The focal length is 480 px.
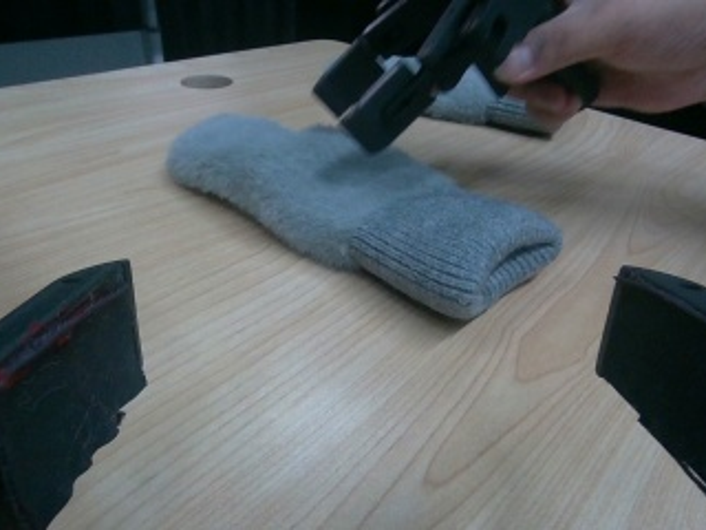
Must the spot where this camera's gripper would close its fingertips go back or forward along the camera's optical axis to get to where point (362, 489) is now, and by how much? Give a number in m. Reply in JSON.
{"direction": "forward", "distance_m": 0.027}

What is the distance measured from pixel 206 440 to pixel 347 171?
162 mm

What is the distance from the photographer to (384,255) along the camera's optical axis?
0.680 feet

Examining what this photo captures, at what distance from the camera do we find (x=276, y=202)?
240 millimetres

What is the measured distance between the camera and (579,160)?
36.9 cm

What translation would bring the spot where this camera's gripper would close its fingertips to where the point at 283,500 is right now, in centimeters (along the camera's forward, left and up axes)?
(2.1, 2.3, -5.9)

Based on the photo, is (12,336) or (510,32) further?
(510,32)

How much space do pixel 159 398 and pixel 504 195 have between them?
0.775 ft

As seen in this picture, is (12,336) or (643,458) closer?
(12,336)

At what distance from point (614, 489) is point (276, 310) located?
0.132 metres

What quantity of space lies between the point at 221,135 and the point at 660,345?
0.830 feet

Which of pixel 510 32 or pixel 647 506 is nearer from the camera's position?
pixel 647 506

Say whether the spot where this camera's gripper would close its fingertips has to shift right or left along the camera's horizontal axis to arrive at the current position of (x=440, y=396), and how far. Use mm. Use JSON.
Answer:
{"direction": "right", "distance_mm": 28}

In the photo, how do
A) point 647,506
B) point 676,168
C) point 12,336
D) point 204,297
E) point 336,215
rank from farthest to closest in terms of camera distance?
point 676,168
point 336,215
point 204,297
point 647,506
point 12,336

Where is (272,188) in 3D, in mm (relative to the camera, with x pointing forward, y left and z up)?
(243, 41, 39)

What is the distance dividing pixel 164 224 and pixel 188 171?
38mm

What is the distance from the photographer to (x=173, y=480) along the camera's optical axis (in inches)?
5.36

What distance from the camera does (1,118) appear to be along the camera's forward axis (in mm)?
349

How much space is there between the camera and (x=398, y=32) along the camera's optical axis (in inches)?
10.44

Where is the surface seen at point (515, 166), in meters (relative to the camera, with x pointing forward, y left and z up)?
(0.346, -0.114, 0.070)

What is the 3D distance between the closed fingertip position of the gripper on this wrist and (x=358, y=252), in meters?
0.104

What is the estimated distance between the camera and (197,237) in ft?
0.786

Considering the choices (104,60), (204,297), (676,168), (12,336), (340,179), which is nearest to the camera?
(12,336)

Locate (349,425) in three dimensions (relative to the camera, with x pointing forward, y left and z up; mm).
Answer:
(158, 1, -53)

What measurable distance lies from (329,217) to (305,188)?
0.027 metres

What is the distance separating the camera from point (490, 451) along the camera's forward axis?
15.5 cm

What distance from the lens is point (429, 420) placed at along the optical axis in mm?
163
